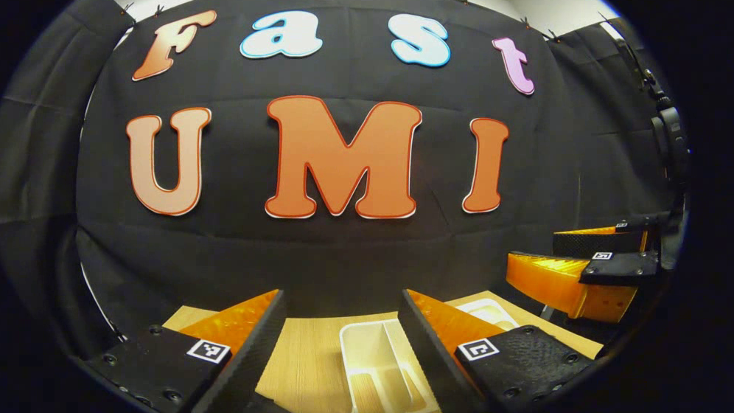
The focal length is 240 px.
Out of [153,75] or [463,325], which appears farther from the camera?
[153,75]

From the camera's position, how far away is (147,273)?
1.621 ft

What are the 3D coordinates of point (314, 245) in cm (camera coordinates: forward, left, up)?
(60.3, 13.7, -11.8)

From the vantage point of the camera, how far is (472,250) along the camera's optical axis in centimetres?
69.9

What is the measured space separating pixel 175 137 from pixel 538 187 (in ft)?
3.753

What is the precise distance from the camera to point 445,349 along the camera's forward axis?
0.075 m

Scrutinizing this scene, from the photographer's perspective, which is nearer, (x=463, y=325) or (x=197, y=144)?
(x=463, y=325)

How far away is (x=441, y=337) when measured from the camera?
0.086 meters

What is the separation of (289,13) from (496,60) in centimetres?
67.7

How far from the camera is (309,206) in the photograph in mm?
555

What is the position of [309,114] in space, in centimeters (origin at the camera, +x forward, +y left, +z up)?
(50.6, 13.1, 24.6)

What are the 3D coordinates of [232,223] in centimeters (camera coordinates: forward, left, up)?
(53.3, 34.2, -5.7)

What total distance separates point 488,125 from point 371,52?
1.326 ft

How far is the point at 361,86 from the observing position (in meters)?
0.524

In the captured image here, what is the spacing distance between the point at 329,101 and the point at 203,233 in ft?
1.701

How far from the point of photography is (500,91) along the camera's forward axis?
576mm

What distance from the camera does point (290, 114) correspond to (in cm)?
49.6

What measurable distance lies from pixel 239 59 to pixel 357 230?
0.624 m

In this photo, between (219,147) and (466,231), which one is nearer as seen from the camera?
(219,147)

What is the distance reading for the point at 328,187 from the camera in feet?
1.808

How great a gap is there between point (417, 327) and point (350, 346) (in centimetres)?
41.9
